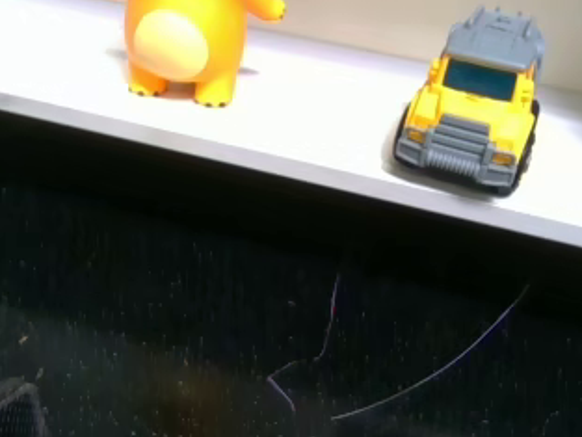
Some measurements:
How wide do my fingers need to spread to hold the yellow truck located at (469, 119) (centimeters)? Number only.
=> 5
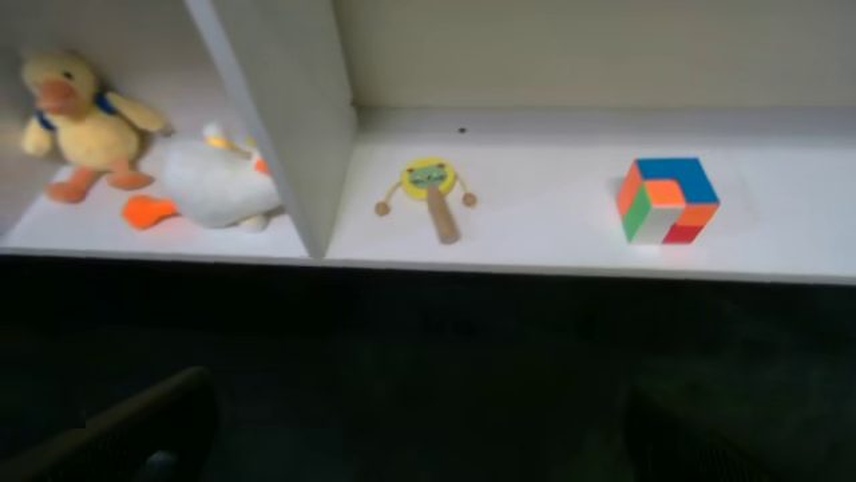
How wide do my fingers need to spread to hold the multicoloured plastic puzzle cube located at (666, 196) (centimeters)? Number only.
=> 7
